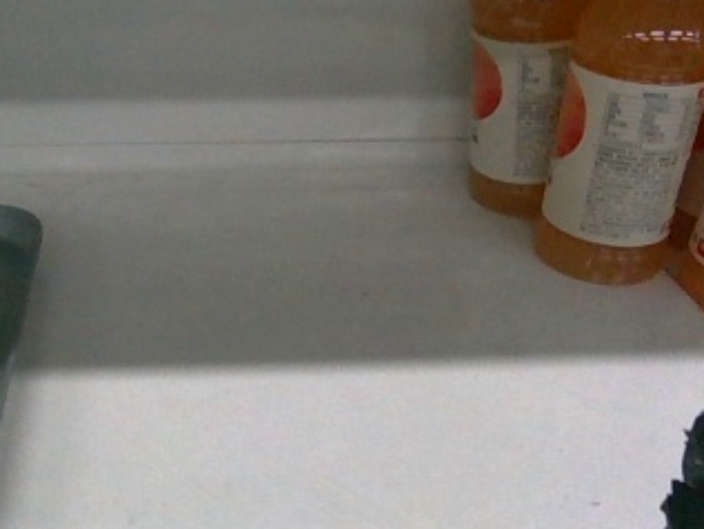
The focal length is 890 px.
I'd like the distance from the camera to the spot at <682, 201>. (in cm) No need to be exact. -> 48 cm
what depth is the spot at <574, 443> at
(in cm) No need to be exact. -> 37 cm
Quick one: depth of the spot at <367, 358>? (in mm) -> 404 mm
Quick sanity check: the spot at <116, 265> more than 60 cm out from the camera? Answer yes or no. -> no
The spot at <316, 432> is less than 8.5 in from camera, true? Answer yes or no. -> no
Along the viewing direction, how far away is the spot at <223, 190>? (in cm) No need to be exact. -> 54 cm
